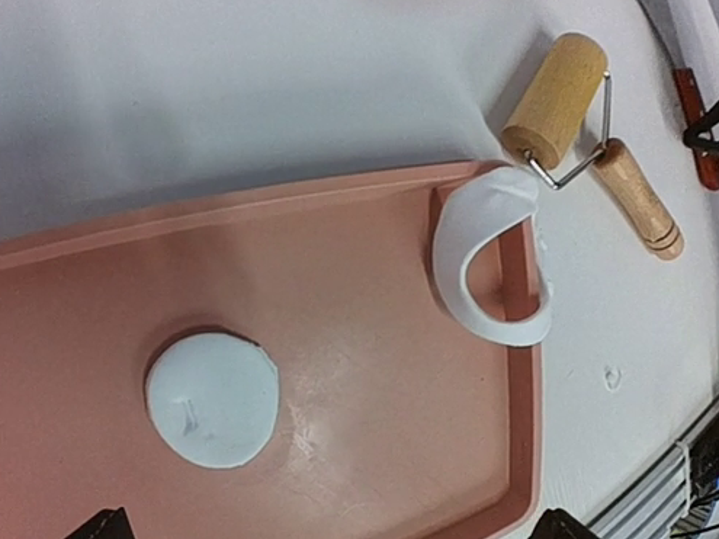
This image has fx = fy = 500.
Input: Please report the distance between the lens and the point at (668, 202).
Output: approximately 14.4 in
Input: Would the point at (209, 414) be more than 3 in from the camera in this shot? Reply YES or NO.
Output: YES
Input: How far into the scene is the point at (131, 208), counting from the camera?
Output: approximately 8.7 in
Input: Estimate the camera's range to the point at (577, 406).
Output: approximately 13.1 in
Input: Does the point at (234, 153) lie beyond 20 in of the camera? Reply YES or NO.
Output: NO
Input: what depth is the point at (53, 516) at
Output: approximately 7.6 in
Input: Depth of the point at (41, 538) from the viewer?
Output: approximately 7.5 in
